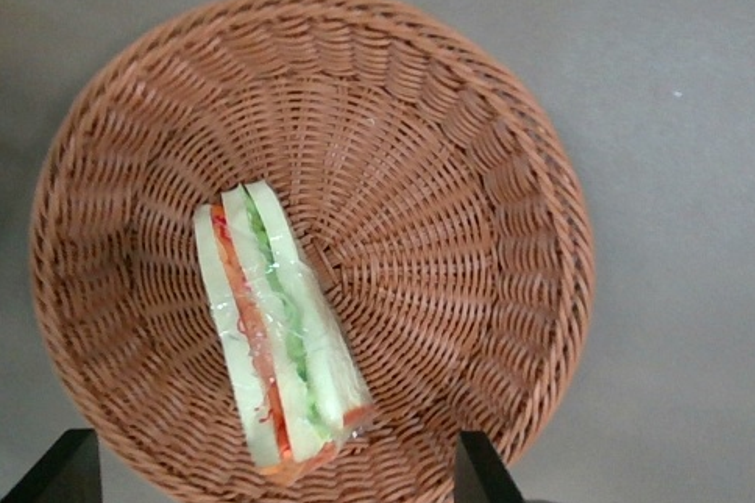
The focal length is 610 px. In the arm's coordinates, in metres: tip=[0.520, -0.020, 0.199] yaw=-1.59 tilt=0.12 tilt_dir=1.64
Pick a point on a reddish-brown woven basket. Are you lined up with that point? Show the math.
Reddish-brown woven basket: pixel (448, 175)
Spot straight below the gripper: (334, 304)
Offset right in the picture ≈ 0.057 m
Offset up in the picture ≈ 0.059 m
Picture right, in the arm's axes = (cos(yaw), sin(yaw)) = (cos(-1.59), sin(-1.59)) = (-0.019, -1.000)
Picture up, in the arm's axes = (-sin(yaw), cos(yaw)) = (1.000, -0.019)
Move = offset right · picture right + offset up · picture up = 0.057 · (-0.019, -1.000) + 0.059 · (1.000, -0.019) = (0.058, -0.058) m
New position = tip + move = (0.520, -0.020) + (0.058, -0.058) = (0.578, -0.078) m
Distance to move = √(0.058² + (-0.058)²) = 0.082 m
Lined up (within 0.02 m)? 0.082 ≥ 0.02, so no
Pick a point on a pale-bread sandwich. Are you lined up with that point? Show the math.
Pale-bread sandwich: pixel (278, 333)
Spot straight below the gripper: (334, 304)
Offset right in the picture ≈ -0.023 m
Offset up in the picture ≈ -0.007 m
Picture right, in the arm's axes = (cos(yaw), sin(yaw)) = (cos(-1.59), sin(-1.59)) = (-0.019, -1.000)
Picture up, in the arm's axes = (-sin(yaw), cos(yaw)) = (1.000, -0.019)
Move = offset right · picture right + offset up · picture up = -0.023 · (-0.019, -1.000) + (-0.007) · (1.000, -0.019) = (-0.007, 0.023) m
New position = tip + move = (0.520, -0.020) + (-0.007, 0.023) = (0.513, 0.003) m
Distance to move = √((-0.007)² + 0.023²) = 0.024 m
Lined up (within 0.02 m)? 0.024 ≥ 0.02, so no
